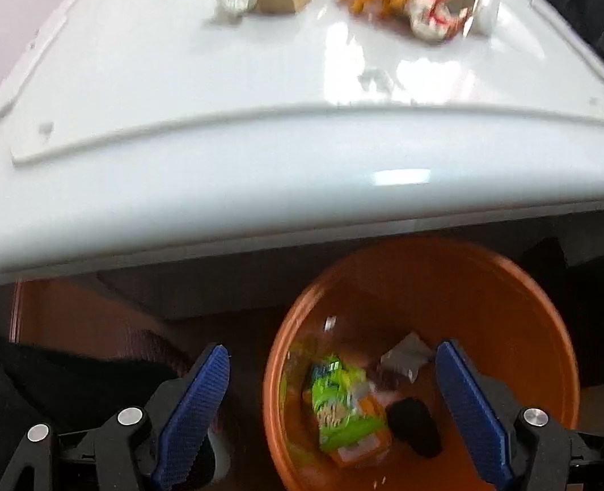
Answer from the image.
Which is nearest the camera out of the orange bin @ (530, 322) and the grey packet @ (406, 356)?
It looks like the orange bin is nearer.
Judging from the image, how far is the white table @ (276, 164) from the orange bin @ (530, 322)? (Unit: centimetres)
I get 23.2 cm.
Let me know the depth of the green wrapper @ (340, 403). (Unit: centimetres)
Approximately 36.4 cm.
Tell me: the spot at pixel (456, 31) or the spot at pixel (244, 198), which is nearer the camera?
Closer: the spot at pixel (244, 198)
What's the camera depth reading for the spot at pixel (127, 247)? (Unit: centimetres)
Looks like 15.3 cm.
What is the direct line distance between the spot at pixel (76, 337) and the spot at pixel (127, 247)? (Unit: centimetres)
The distance is about 47.9 cm.
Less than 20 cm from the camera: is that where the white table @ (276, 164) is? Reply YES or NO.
YES
